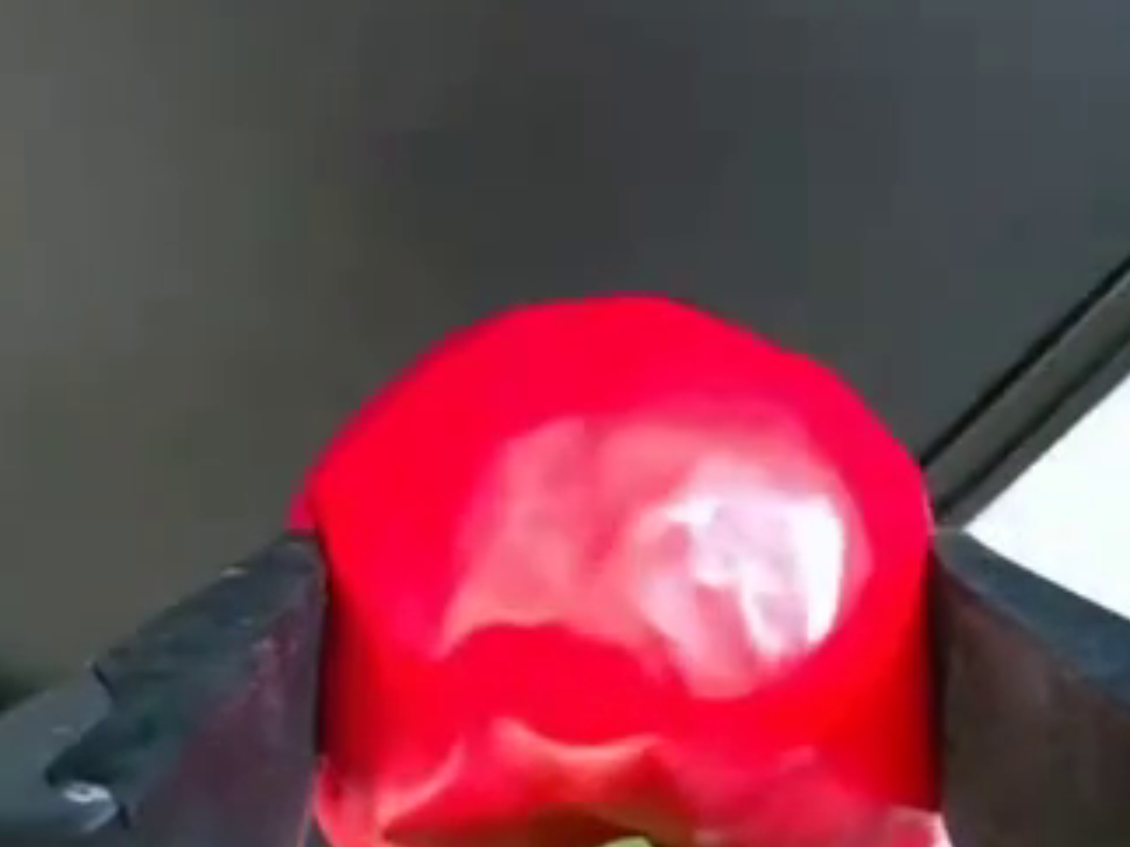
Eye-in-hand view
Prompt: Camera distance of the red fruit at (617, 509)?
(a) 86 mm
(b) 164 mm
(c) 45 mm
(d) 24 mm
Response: a

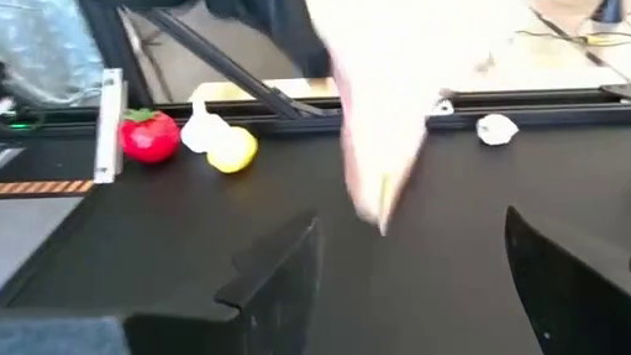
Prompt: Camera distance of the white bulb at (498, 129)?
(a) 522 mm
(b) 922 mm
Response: a

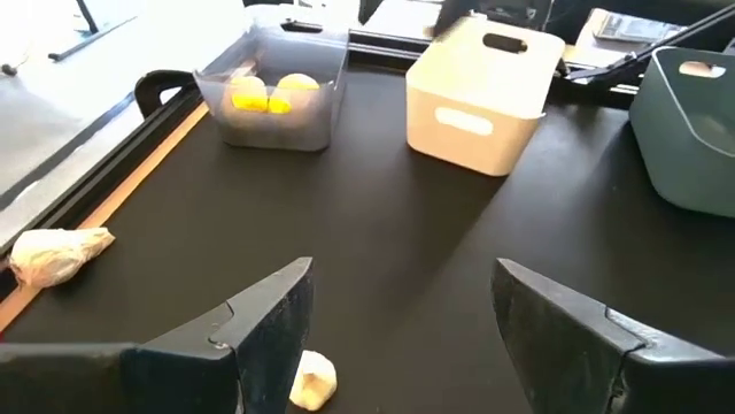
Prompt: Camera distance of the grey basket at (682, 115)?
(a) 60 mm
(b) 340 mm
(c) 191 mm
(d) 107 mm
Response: b

